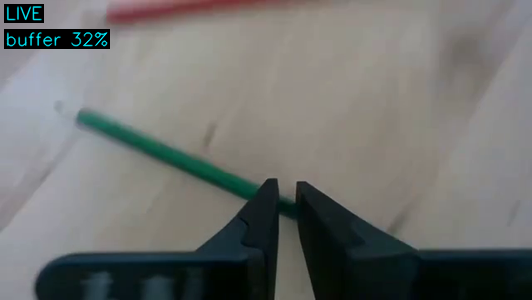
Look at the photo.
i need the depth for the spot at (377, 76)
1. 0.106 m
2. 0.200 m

1.

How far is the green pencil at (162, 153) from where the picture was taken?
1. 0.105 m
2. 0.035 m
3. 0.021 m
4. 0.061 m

1.

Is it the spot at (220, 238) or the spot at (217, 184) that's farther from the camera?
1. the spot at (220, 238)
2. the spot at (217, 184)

2.

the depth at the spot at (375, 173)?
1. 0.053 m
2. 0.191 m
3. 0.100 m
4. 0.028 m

3.

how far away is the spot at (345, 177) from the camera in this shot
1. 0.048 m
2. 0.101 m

2.

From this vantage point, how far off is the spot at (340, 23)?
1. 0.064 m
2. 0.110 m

2.

